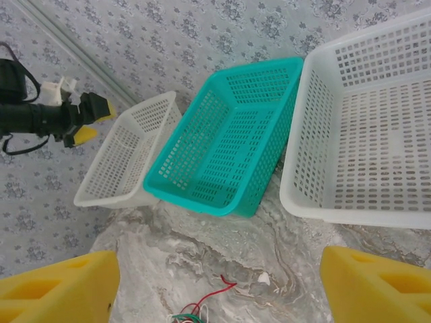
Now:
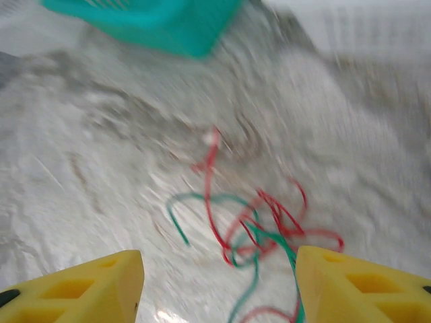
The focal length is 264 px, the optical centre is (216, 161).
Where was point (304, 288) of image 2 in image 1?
on the gripper
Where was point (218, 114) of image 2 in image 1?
[266, 260]
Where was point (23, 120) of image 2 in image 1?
[119, 259]
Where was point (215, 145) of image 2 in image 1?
[266, 284]
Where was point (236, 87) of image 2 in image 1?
[276, 239]
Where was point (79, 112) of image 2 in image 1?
[162, 254]
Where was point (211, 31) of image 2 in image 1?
[255, 203]
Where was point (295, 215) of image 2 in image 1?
out of view
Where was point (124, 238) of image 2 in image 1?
out of view
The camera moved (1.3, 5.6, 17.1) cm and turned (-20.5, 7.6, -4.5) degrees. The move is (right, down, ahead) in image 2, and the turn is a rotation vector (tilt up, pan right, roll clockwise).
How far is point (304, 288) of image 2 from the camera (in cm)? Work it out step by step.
Same point in image 1: it moves with the camera, so can't triangulate
Depth ≈ 8.7 cm
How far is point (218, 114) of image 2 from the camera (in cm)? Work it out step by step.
Same point in image 1: (266, 260)
Lens distortion: small
Without the rotation = (266, 260) rotated by (20.5, -7.6, 4.5) degrees = (224, 163)
Parallax in y = 163 - 114 = 49 px
Pixels from centre = 163 - 161 = 2 px
Depth = (focal length * move down - pixels from centre * move ahead) / parallax = (264 * 5.6 - 2 * 17.1) / 49 = (1478.4 - 34.2) / 49 = 1444.2 / 49 = 29.5 cm
